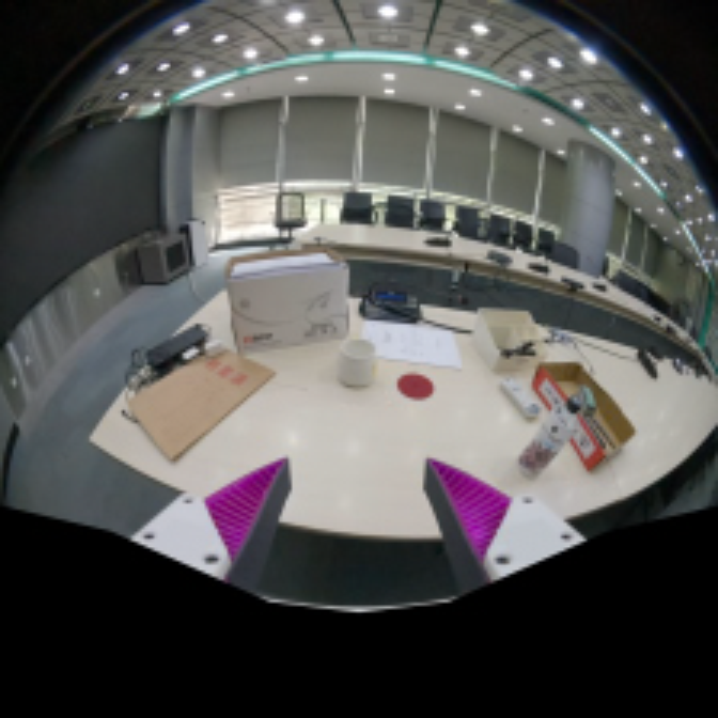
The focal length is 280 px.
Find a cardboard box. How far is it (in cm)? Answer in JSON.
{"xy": [274, 309], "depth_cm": 68.3}
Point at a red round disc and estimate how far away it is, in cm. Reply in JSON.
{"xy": [408, 386], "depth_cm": 67.2}
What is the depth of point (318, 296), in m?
0.71
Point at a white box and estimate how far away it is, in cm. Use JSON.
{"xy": [504, 322], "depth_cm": 81.9}
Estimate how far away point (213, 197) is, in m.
3.90
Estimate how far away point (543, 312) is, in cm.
220.6
